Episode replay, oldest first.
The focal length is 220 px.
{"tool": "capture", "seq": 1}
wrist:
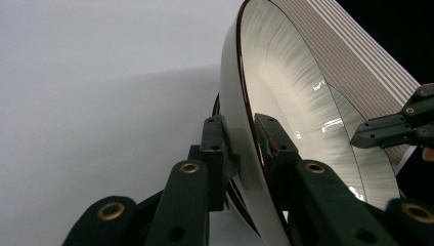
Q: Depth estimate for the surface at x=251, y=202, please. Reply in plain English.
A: 8.1 cm, roughly.
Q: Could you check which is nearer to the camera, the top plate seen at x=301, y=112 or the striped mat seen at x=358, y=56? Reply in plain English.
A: I'd say the top plate.
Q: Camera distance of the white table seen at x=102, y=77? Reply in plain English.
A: Close to 18.3 cm.
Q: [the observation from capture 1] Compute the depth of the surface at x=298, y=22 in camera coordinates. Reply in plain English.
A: Depth: 38.5 cm.
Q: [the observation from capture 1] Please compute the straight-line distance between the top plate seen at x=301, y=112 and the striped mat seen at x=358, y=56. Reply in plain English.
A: Approximately 30.9 cm.
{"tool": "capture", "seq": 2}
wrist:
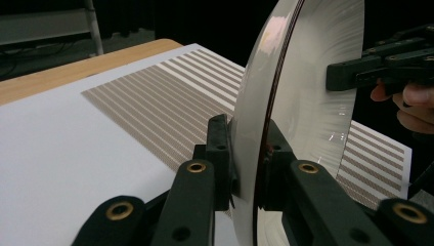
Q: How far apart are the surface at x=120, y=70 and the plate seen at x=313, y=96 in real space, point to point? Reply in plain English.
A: Best guess: 35.2 cm.
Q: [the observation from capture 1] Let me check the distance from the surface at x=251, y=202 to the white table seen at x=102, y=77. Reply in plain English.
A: My estimate is 16.3 cm.
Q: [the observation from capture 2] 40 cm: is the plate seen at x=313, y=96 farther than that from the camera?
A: No
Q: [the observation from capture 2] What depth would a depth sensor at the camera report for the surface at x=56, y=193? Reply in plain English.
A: About 23.0 cm.
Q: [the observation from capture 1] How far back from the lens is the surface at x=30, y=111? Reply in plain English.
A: I'd say 14.8 cm.
